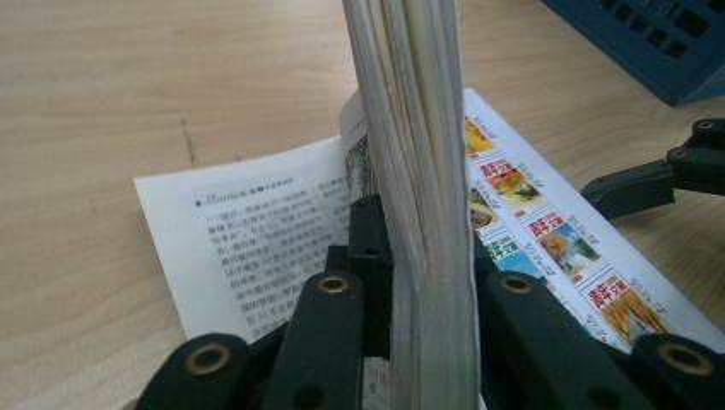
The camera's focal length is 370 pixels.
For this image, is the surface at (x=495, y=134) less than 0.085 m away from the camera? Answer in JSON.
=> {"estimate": false}
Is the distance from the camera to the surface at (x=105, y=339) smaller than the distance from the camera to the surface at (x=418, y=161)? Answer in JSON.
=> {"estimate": false}
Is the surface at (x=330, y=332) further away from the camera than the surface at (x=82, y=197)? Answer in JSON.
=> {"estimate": false}
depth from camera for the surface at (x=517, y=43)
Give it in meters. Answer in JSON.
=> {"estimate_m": 0.299}
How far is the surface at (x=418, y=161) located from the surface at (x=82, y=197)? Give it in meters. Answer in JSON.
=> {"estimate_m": 0.155}
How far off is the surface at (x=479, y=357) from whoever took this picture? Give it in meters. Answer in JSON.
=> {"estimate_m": 0.069}
